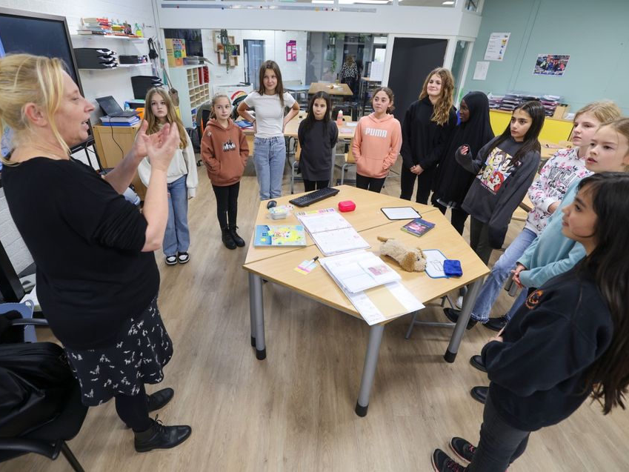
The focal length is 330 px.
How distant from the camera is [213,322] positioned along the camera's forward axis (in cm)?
233

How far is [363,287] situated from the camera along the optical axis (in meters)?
1.54

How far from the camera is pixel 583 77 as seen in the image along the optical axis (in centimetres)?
471

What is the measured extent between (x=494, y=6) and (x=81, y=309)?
6.58 m

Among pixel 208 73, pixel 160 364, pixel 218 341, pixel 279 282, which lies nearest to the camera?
pixel 160 364

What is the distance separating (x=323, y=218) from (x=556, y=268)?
1239 mm

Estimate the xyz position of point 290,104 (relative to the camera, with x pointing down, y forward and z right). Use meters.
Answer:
(-1.35, 3.35, -0.25)

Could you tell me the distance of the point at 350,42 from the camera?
665 centimetres

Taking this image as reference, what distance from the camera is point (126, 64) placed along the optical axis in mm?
3623

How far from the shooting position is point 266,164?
321cm

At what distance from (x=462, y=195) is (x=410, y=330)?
124cm

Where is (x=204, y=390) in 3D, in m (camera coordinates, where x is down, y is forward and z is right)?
(0.89, 1.85, -0.63)

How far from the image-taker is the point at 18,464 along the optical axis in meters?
1.43

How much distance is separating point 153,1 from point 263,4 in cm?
160

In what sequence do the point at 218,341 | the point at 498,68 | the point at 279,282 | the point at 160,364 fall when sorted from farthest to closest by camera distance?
the point at 498,68
the point at 218,341
the point at 279,282
the point at 160,364

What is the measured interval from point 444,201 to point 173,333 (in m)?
2.40

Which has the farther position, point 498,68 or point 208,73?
point 208,73

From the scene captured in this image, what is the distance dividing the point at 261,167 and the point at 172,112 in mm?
1033

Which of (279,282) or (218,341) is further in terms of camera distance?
(218,341)

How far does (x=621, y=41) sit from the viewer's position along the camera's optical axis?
4365 millimetres

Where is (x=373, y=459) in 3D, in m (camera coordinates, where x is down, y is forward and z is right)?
(1.08, 1.60, 0.28)

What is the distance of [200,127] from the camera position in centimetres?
525

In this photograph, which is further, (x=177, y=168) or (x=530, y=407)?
(x=177, y=168)
